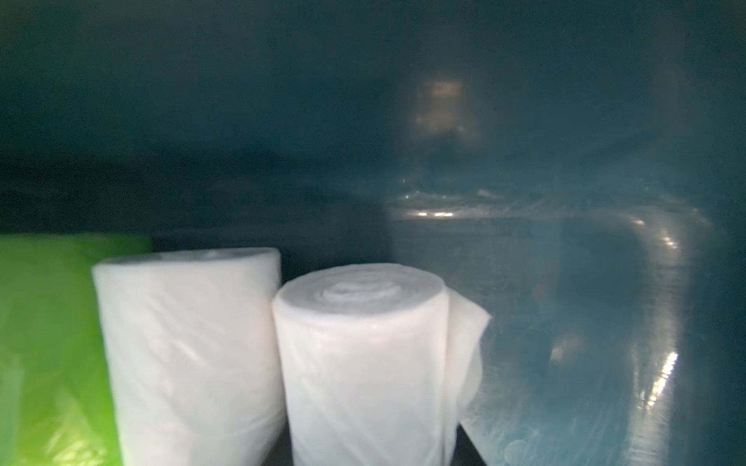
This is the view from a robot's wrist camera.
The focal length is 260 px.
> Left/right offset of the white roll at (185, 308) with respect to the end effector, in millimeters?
44 millimeters to the left
